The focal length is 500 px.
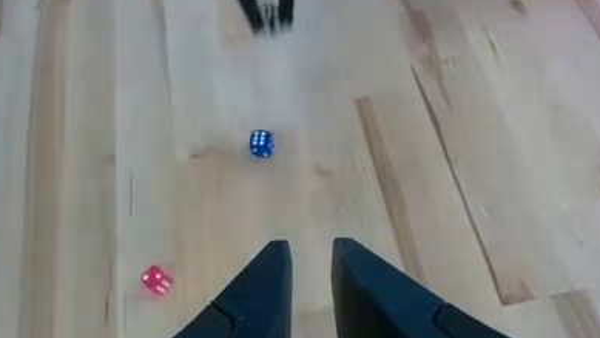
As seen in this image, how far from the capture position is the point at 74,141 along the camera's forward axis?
37.8 cm

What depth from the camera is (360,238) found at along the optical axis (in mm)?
303

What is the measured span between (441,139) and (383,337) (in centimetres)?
26.7

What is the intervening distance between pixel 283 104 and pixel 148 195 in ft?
0.373

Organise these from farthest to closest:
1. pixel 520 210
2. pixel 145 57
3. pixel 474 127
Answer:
pixel 145 57, pixel 474 127, pixel 520 210

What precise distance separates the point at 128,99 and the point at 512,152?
277 mm

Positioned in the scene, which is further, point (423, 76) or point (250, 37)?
point (250, 37)

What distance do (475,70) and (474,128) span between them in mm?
46

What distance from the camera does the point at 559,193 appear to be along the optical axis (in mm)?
295

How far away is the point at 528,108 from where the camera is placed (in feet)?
1.065

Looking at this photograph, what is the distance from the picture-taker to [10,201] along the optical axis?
36.3 cm

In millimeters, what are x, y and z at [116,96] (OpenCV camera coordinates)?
(-145, -57, 392)

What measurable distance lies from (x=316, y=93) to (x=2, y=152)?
0.253 meters

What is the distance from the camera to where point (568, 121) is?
1.035 feet

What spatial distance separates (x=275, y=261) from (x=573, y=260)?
241 mm

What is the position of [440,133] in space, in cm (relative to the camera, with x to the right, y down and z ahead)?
(8.9, -2.3, 32.7)

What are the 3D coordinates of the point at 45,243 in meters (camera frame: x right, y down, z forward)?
(-0.178, 0.052, 0.340)

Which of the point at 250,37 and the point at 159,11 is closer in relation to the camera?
the point at 250,37

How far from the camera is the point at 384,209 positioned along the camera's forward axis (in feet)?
1.016

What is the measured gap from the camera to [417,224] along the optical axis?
30.1 cm

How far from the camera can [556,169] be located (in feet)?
0.993

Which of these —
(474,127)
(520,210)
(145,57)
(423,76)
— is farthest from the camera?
(145,57)

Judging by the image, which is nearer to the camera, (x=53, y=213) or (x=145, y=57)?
(x=53, y=213)
